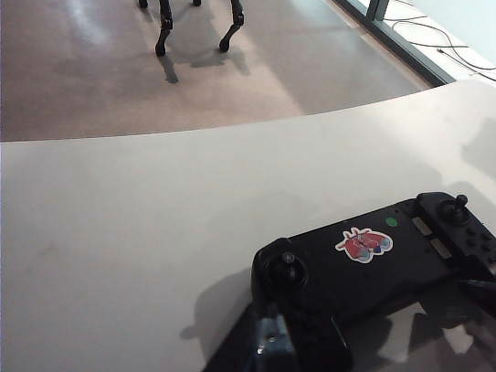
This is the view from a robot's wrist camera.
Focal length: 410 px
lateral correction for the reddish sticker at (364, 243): Right
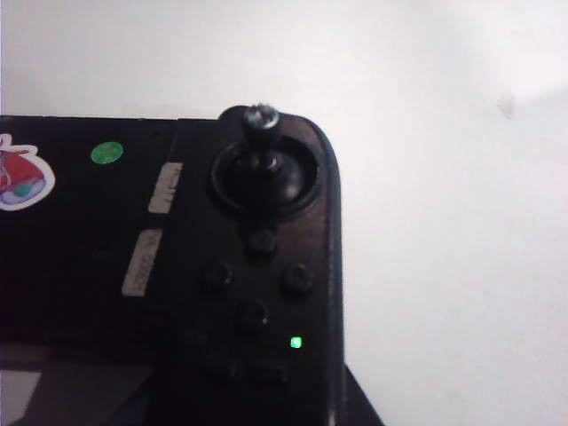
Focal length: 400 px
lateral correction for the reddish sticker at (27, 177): Left
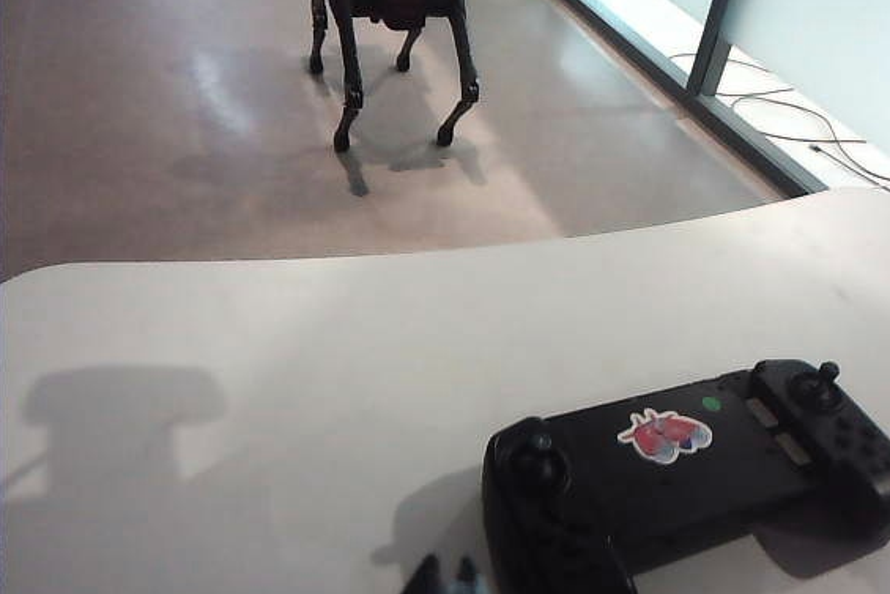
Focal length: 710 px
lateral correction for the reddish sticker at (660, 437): Right
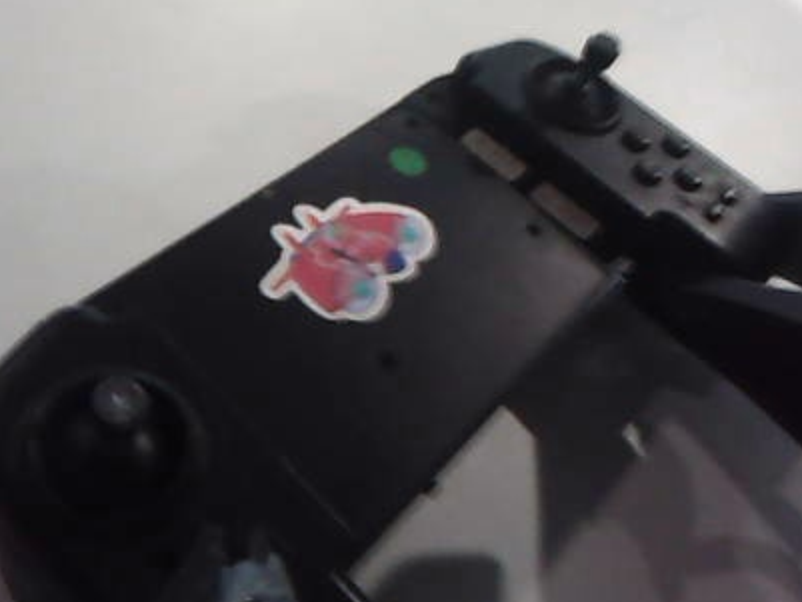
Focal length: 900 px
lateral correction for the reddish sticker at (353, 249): Right
